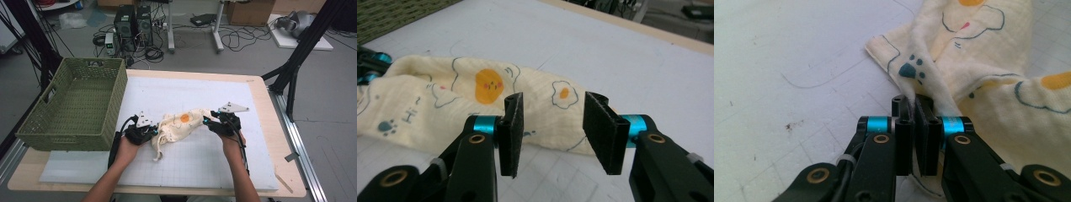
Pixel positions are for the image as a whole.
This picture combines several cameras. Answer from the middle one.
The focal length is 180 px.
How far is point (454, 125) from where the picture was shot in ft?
0.53

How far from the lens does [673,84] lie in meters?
0.23

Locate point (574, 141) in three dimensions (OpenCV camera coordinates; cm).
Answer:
(3.7, 3.8, 17.0)

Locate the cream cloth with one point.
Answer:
(461,109)

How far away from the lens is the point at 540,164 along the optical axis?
6.58 inches

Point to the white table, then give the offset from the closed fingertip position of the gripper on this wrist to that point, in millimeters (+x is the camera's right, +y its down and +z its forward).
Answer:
(609, 54), offset (102, -78, 156)

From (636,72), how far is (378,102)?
29.4cm

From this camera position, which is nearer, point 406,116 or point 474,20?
point 406,116

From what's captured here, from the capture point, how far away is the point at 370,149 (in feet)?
0.59

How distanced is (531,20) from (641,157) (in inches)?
12.73

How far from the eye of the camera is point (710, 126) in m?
0.19

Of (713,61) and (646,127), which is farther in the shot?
(713,61)

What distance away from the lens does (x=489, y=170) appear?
5.5 cm

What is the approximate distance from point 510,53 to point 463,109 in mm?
137

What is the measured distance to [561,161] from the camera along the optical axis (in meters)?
0.17

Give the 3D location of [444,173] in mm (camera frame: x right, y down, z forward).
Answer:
(-33, 26, 65)

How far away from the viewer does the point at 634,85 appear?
0.23 meters

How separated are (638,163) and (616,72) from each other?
19.7 cm

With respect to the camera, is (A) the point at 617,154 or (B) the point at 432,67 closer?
(A) the point at 617,154
